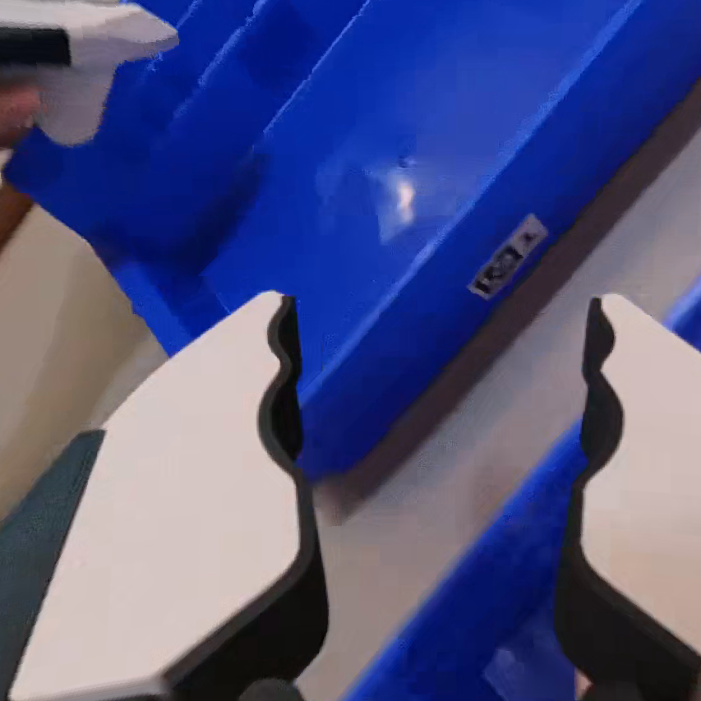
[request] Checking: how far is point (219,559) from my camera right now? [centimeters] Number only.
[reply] 7.6
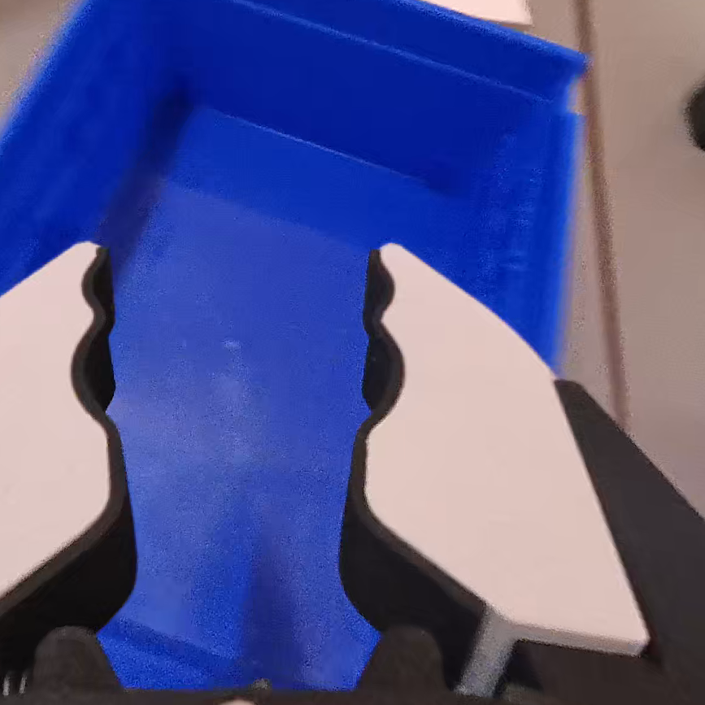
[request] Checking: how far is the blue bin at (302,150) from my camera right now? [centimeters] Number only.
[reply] 36.5
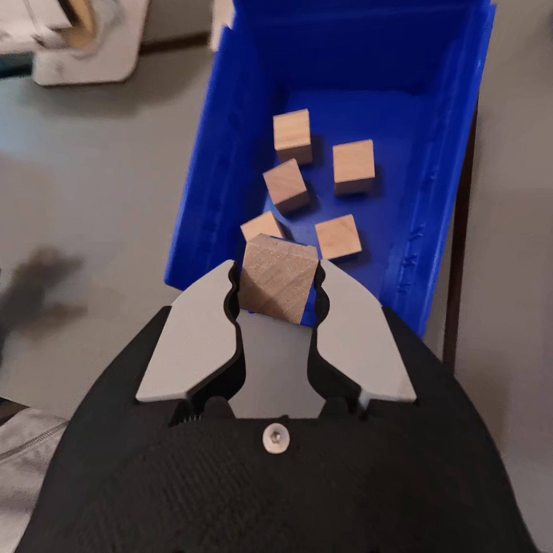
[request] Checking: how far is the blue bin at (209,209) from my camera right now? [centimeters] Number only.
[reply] 24.4
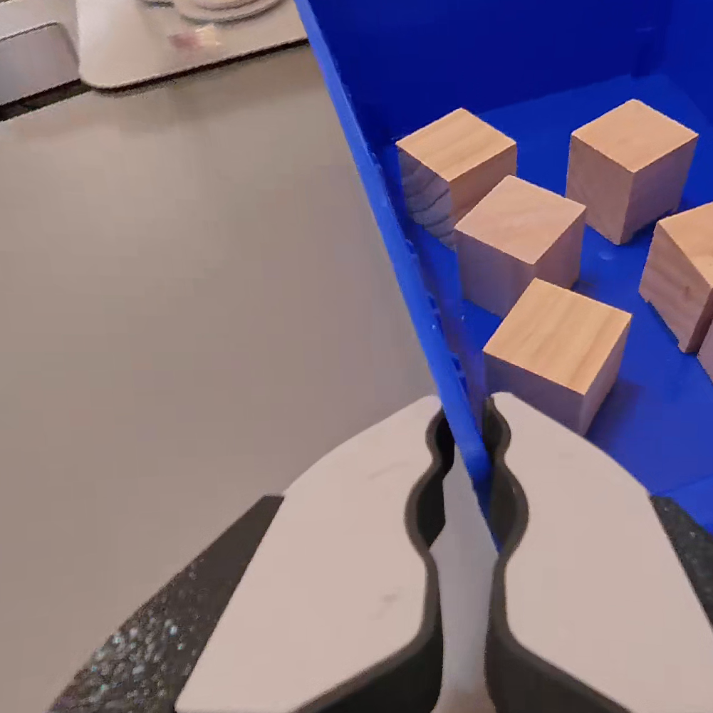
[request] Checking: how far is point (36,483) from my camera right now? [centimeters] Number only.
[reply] 25.6
